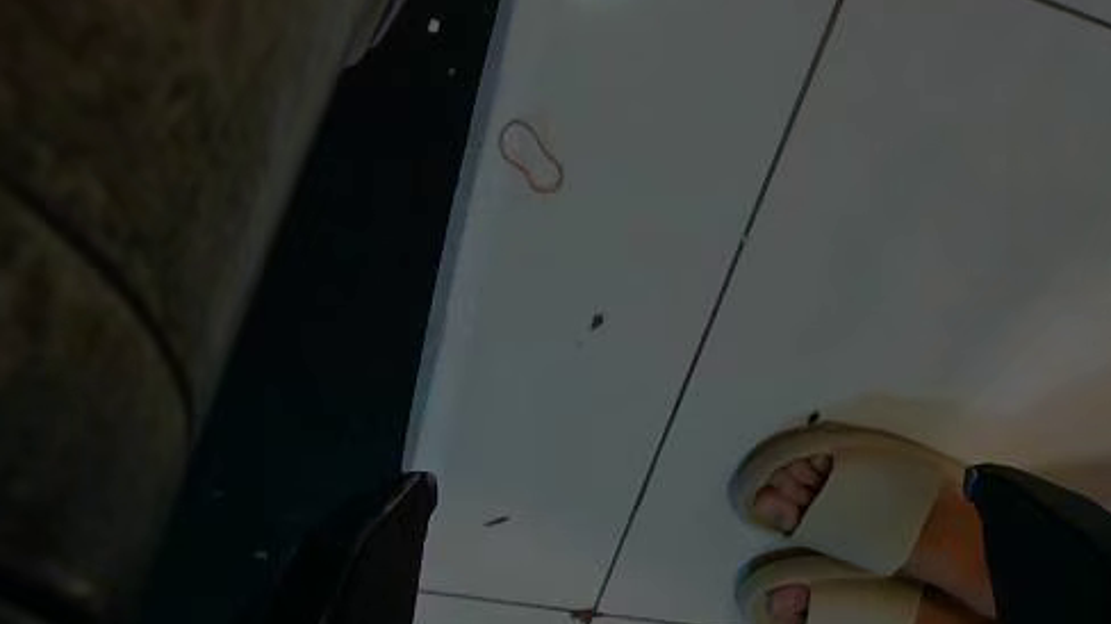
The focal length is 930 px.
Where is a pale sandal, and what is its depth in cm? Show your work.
Pixel: (868, 513)
Edges: (815, 549), (866, 429)
Span in pixels = √((866 - 815)² + (549 - 429)²) = 130 px
Real span ≈ 11.2 cm
Distance = focal length × real span / span in pixels = 930 × 11.2 / 130 = 80.1 cm
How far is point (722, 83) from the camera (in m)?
0.566
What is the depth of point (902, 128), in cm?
60.1
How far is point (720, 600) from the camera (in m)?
0.819
